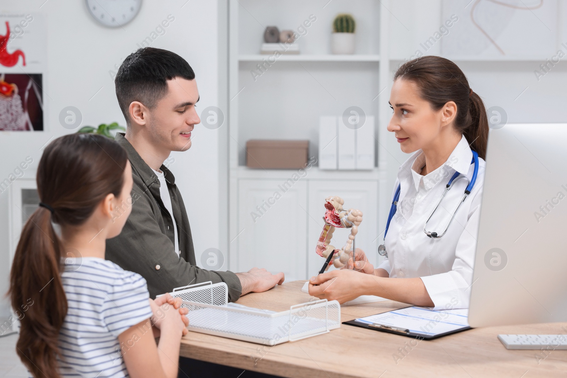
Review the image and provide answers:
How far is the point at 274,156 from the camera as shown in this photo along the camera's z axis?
3486 mm

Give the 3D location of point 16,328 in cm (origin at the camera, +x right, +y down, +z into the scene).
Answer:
(-172, 90, 331)

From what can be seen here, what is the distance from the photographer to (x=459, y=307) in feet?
4.57

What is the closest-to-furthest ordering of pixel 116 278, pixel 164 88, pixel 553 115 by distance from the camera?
1. pixel 116 278
2. pixel 164 88
3. pixel 553 115

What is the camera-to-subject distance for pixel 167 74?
5.65 ft

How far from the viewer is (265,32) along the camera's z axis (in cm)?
362

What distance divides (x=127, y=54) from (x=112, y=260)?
2171 mm

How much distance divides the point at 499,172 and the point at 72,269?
0.86 metres

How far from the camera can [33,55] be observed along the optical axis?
3.35 metres

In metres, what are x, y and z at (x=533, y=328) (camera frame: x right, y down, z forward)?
(0.61, 0.34, 1.25)

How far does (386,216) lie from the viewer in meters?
3.48

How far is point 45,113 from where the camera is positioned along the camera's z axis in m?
3.40

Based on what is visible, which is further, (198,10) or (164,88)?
(198,10)

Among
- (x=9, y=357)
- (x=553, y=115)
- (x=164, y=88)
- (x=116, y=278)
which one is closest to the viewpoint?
(x=116, y=278)

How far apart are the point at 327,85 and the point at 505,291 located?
2836 mm

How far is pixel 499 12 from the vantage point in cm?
338

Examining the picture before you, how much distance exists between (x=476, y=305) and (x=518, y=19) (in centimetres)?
295

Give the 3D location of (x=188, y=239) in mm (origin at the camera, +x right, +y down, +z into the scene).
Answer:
(-346, 184, 1858)

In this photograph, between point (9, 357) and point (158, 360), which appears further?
point (9, 357)

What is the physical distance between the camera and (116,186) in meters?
1.07

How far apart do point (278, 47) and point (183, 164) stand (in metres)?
1.05

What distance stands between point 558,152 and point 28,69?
3.33m

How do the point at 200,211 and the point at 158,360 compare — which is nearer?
the point at 158,360
